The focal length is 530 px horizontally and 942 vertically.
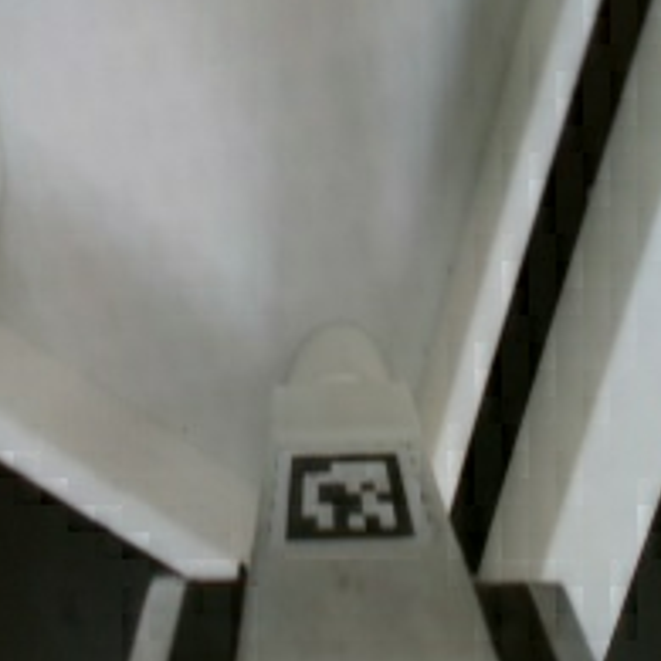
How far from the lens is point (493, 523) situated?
15.9cm

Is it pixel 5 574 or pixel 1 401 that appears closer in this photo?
pixel 1 401

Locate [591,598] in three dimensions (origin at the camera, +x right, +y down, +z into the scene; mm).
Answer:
(65, 38, 136)

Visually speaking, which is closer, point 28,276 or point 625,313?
point 625,313

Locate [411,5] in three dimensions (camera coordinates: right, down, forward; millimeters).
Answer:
(21, -47, 140)

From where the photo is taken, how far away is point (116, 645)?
16.8cm

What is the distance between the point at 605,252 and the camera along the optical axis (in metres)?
0.137

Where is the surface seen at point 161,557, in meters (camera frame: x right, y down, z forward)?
(-0.042, 0.032, 0.132)

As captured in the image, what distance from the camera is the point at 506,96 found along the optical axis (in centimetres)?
14.1

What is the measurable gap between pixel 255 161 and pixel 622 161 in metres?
0.094

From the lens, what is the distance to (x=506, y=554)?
150 millimetres

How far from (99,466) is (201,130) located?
0.056m

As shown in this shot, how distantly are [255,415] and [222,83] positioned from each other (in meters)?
0.053

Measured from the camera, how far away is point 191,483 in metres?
0.145

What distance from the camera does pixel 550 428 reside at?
14.3 centimetres

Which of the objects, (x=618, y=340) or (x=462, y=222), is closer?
(x=618, y=340)

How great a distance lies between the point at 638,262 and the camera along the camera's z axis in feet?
0.408

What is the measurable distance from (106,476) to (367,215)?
0.077m

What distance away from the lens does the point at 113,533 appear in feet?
0.533

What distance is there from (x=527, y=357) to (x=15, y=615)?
0.162 metres
